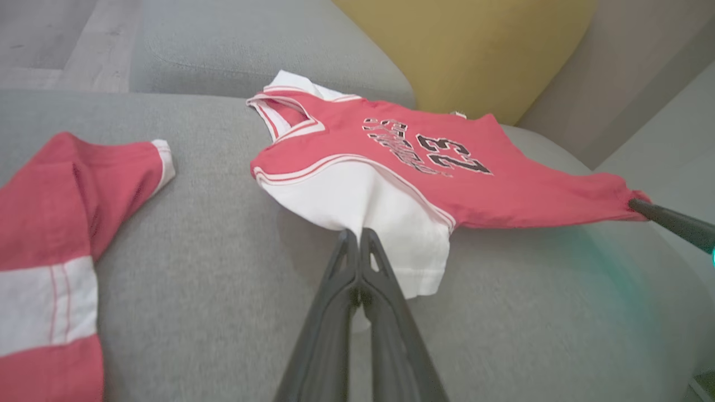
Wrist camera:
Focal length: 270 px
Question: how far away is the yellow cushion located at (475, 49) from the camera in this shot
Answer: 567mm

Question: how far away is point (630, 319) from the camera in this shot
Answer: 285mm

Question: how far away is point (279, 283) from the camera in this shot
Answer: 178mm

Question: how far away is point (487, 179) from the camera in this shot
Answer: 314mm

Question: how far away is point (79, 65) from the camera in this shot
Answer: 837mm

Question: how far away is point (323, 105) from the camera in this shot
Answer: 347mm

